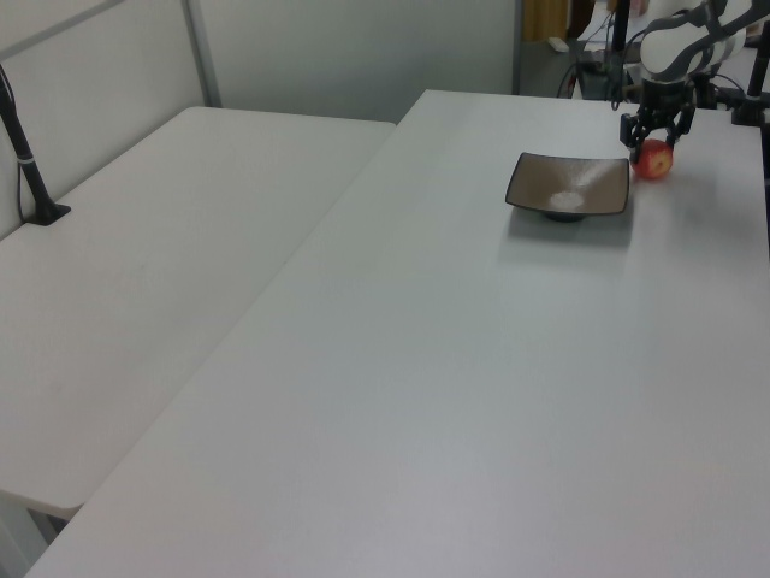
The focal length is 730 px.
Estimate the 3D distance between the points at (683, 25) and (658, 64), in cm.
7.1
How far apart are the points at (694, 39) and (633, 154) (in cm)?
34.3
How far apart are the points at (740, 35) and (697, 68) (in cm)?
8.7
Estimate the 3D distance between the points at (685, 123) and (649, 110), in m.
0.09
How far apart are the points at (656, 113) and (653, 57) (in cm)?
22.5
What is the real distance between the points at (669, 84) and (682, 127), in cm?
12.3
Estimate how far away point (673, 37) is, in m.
1.15
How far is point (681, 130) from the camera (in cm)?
143.1
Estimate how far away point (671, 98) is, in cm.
134.2
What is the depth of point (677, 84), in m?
1.34
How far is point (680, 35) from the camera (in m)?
1.14
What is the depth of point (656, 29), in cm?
117.4
